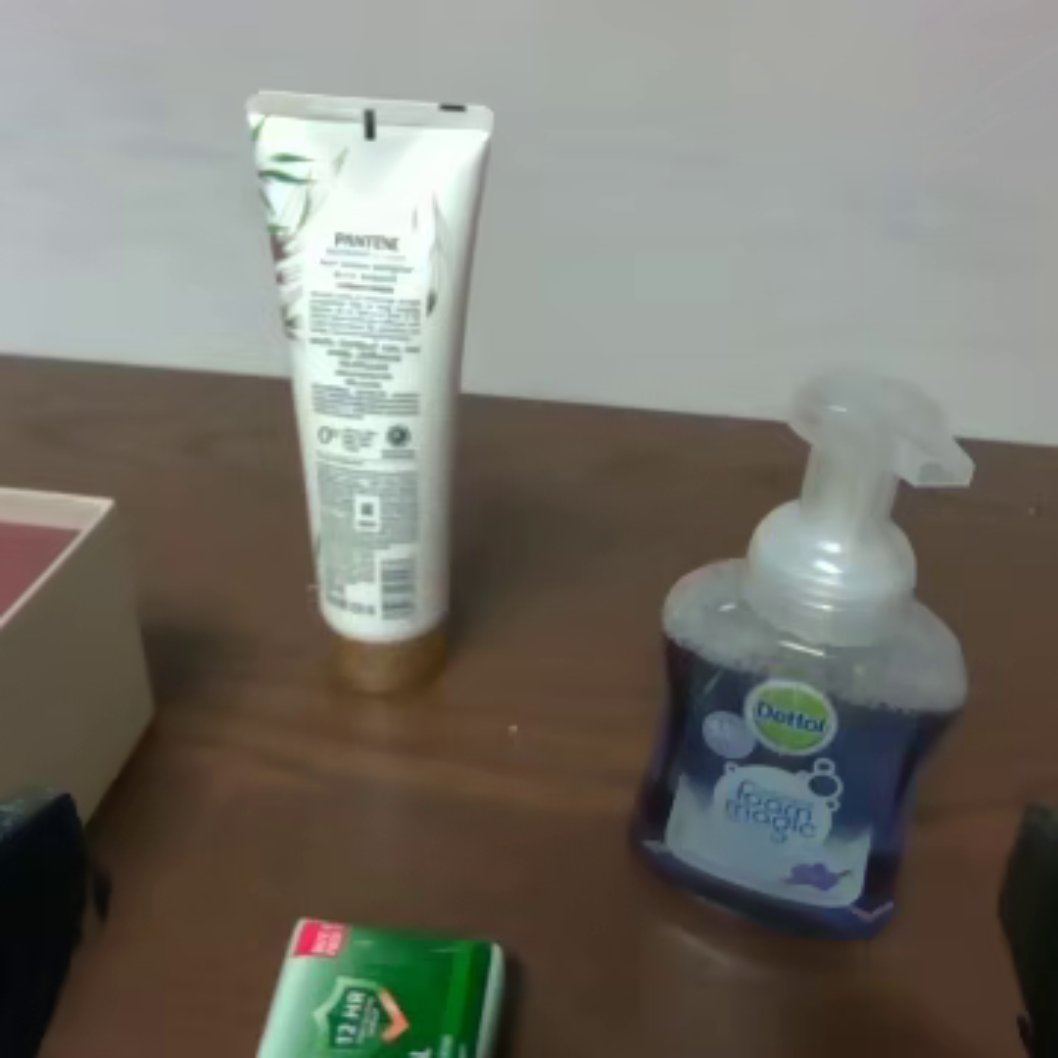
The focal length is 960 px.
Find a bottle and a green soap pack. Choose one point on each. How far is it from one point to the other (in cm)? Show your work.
Bottle: at (812, 659), depth ≈ 24.3 cm
Green soap pack: at (386, 994), depth ≈ 23.6 cm
Gap across the image ≈ 13.6 cm
Depth gap = 24.3 - 23.6 = 0.7 cm
Straight-line distance = √(gap across the image² + depth gap²) = √(13.6² + 0.7²) = 13.6 cm
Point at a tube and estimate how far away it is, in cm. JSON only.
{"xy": [368, 163], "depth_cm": 28.9}
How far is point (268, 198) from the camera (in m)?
0.303
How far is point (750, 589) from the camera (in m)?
0.253
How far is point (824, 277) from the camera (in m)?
0.555
